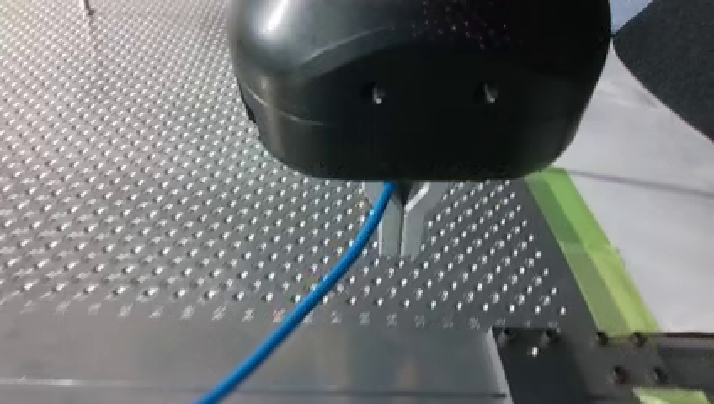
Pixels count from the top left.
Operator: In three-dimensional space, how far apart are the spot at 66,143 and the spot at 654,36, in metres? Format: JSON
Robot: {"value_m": 0.861}
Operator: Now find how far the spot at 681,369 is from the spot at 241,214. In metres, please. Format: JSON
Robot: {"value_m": 0.354}
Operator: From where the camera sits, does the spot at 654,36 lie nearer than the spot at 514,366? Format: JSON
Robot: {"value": false}
